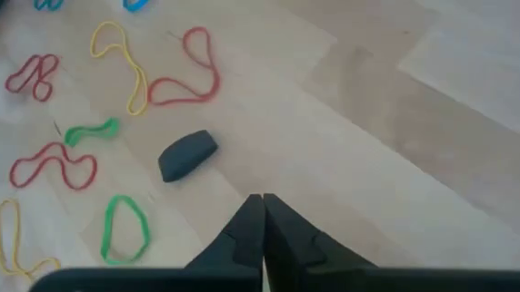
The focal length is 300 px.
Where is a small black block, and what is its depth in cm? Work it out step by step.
Pixel: (187, 152)
Opposite edges: (161, 172), (210, 136)
Span in pixels = √((210 - 161)² + (172 - 136)²) = 61 px
Physical span ≈ 5.0 cm
Distance = focal length · physical span / span in pixels = 300 · 5.0 / 61 = 24.6 cm
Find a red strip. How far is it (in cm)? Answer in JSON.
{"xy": [34, 158], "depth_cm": 34.0}
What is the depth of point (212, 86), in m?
0.26
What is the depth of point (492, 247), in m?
0.16
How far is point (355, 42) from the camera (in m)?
0.22
